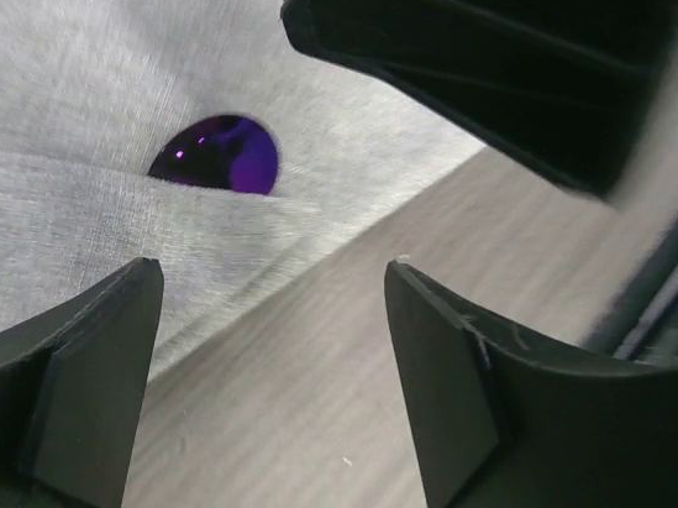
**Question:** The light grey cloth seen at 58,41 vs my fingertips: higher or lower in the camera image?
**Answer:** higher

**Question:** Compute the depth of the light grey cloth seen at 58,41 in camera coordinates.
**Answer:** roughly 7.0 inches

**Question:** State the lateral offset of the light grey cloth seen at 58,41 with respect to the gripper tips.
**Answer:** left 3.1 inches

